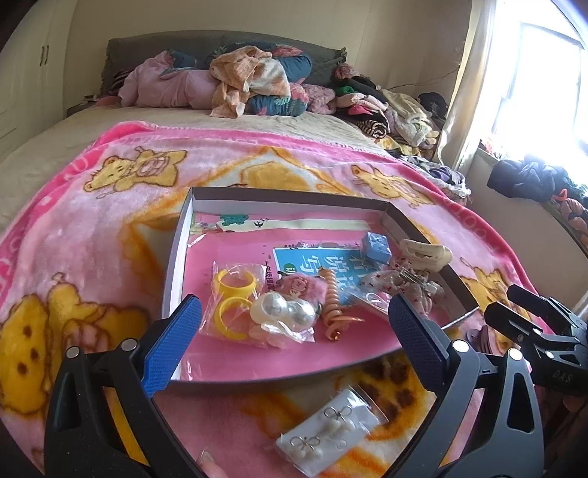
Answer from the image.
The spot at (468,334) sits 199 mm from the camera.
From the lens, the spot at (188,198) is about 245 mm away.
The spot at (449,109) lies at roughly 1326 mm from the camera.
